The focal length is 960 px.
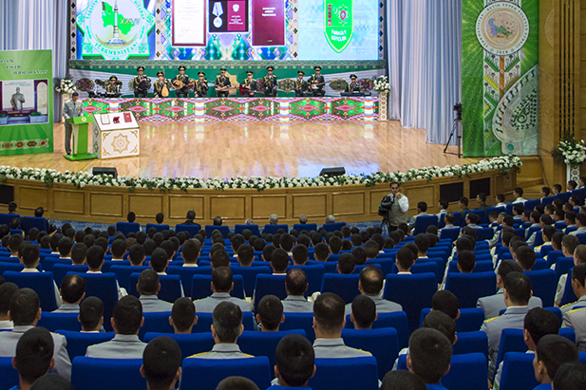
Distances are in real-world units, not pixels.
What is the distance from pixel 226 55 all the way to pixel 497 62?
10806mm

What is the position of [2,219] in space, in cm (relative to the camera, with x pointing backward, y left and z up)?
(-1302, 398, -34)

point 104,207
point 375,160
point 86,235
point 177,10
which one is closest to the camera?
point 86,235

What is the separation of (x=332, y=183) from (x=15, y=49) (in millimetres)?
9202

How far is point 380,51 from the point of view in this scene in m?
27.6

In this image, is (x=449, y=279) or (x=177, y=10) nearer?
(x=449, y=279)

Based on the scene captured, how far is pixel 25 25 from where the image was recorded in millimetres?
22653

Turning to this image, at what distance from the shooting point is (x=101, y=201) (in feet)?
51.8

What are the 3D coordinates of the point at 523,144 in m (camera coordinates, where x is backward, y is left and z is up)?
(-18.77, -4.47, 0.98)

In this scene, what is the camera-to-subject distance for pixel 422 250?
9.39 metres

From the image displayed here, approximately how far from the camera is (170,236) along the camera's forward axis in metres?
10.3

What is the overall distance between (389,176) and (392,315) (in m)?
10.00

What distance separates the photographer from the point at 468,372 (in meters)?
4.70

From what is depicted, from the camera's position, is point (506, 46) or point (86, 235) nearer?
point (86, 235)

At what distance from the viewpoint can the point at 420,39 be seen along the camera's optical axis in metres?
23.7

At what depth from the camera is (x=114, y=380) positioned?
447 cm

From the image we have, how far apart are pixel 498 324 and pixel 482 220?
8.08m

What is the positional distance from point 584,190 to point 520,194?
971 millimetres

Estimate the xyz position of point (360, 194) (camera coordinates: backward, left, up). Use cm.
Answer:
(-1592, -111, 2)

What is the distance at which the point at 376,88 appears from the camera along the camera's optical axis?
26525 mm

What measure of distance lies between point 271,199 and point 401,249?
26.0 feet

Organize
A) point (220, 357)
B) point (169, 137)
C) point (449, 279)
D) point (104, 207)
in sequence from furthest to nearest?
point (169, 137), point (104, 207), point (449, 279), point (220, 357)

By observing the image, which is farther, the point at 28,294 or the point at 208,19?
the point at 208,19
